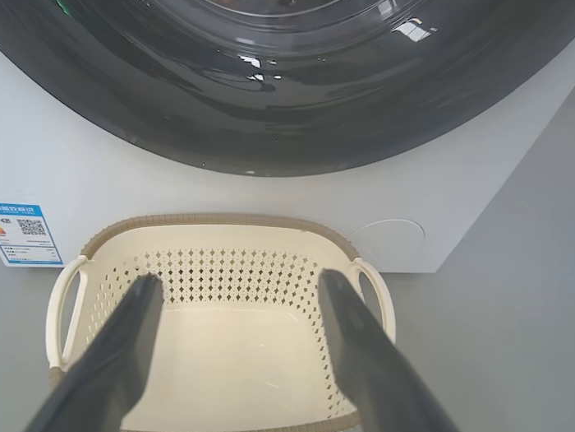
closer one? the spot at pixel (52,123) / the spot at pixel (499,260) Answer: the spot at pixel (52,123)
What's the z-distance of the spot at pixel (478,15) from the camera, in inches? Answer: 11.4 inches
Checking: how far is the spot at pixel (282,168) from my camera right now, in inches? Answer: 13.9 inches
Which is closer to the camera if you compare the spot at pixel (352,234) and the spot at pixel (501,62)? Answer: the spot at pixel (501,62)
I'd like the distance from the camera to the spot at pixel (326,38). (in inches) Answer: 12.5 inches
